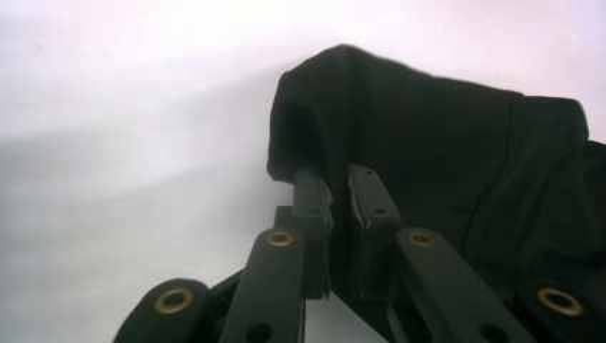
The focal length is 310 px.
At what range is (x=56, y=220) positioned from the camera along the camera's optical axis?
0.407 ft

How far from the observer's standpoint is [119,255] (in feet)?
0.41

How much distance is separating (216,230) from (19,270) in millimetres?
72

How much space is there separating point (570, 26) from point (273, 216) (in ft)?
1.09

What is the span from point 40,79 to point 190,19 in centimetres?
8.5

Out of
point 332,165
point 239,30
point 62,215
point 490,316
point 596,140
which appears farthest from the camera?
point 596,140

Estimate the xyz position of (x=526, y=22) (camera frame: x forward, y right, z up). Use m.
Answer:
(0.271, 0.197, 0.132)

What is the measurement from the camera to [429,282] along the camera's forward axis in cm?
5.8

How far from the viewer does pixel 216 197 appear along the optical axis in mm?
143

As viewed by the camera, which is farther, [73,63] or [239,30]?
[239,30]

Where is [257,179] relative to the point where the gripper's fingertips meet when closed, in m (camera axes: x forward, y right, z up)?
(0.038, -0.032, 0.004)

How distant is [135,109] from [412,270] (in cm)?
14.8

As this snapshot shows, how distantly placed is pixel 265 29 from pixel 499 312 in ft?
0.63

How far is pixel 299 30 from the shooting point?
0.20 m

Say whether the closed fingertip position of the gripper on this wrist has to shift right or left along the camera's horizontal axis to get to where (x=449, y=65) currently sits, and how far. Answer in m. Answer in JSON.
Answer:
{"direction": "right", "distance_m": 0.096}

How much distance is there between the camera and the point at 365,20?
222 mm

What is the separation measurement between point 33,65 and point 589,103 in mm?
366

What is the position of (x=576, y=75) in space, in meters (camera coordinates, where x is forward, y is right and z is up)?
(0.253, 0.224, 0.079)

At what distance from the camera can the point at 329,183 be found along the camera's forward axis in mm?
99

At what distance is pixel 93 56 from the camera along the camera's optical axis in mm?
161

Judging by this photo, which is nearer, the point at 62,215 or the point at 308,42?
the point at 62,215

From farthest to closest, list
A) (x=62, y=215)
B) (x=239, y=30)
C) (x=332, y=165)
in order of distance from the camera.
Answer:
(x=239, y=30)
(x=62, y=215)
(x=332, y=165)

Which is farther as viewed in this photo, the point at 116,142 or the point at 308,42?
the point at 308,42

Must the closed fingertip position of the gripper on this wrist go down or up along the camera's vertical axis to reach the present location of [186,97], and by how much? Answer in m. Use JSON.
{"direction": "up", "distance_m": 0.046}

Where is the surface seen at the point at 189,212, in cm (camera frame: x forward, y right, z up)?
(13.7, -5.1, -1.8)

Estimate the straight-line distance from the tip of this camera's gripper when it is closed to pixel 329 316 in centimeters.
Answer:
5.5

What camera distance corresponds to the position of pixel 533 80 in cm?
23.7
